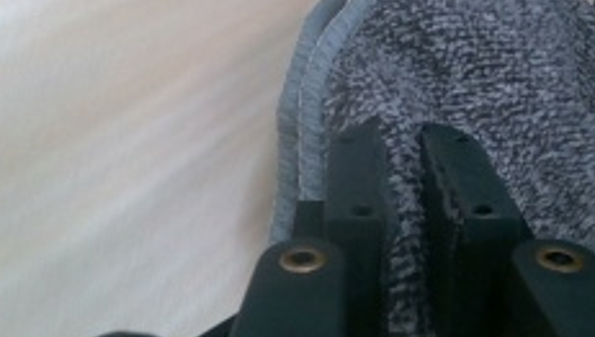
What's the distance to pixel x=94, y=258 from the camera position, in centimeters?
about 12.8 centimeters
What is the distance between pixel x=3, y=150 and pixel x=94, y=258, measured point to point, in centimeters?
about 3.5 centimeters
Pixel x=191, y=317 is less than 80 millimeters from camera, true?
no
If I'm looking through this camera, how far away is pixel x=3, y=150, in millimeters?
about 138 millimeters
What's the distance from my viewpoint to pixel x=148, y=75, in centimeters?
about 16.1 centimeters
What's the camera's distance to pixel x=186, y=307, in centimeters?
about 12.7 centimeters
